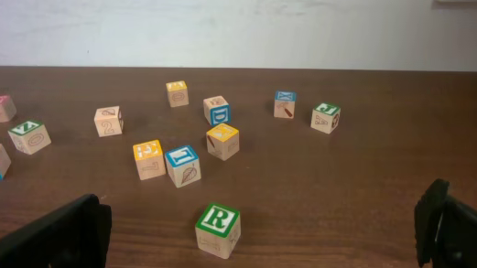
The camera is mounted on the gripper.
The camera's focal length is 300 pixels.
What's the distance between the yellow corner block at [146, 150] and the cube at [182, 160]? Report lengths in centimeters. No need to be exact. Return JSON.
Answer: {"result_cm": 5}
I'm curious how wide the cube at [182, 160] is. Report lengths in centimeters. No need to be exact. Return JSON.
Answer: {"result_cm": 4}
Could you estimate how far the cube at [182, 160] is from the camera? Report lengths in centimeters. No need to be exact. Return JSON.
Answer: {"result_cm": 33}
